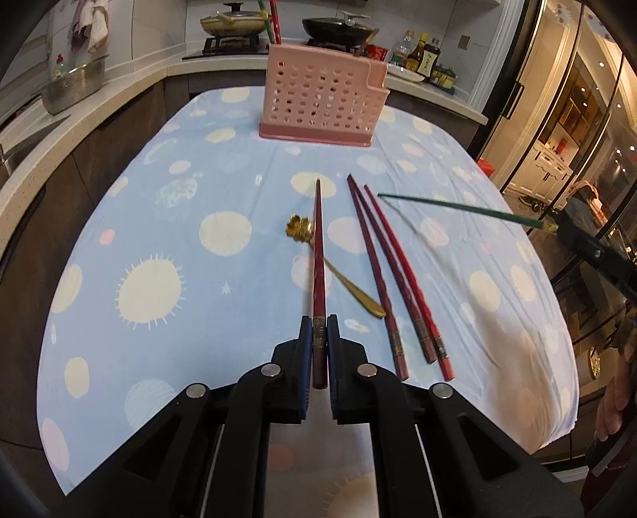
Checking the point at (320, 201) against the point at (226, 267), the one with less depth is the point at (226, 267).
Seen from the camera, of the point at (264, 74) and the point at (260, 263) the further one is the point at (264, 74).
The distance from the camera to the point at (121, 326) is 13.9 cm.
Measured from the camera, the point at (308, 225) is 22.6 cm away.
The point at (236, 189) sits 24.8 cm from the camera.
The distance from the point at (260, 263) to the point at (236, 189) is 10.0 cm.
